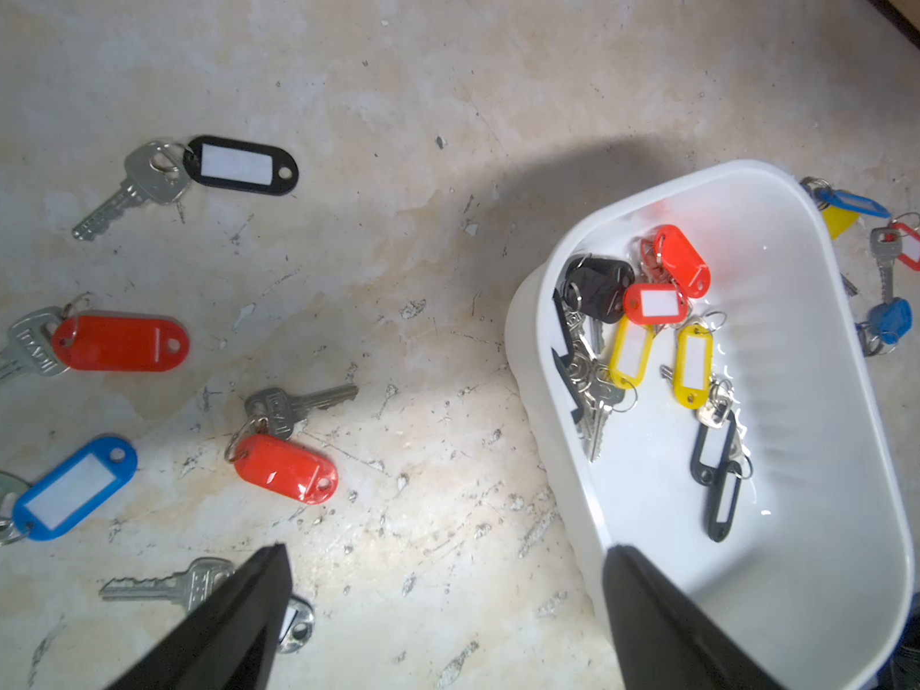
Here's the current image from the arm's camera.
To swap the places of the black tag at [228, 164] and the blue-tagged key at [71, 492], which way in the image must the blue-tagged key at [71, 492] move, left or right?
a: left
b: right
b
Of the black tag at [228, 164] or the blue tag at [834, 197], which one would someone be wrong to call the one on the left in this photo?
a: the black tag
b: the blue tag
b
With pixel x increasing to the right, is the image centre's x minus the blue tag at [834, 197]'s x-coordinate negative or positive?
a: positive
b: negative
b
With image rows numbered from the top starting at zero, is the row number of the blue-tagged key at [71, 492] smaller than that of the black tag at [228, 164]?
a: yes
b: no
b
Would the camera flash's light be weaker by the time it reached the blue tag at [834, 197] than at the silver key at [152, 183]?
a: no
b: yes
b
